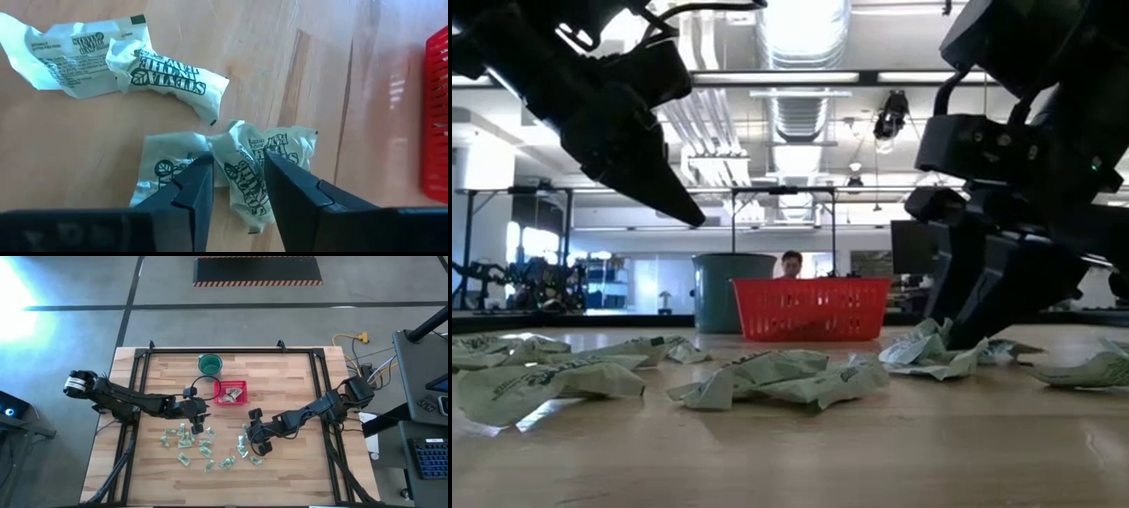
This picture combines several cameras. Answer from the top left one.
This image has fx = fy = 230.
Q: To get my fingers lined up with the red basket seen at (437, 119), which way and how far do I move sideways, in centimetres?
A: Roughly 13.7 centimetres to the right.
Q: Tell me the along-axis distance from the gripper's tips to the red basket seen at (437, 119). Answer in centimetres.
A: Close to 5.0 centimetres.
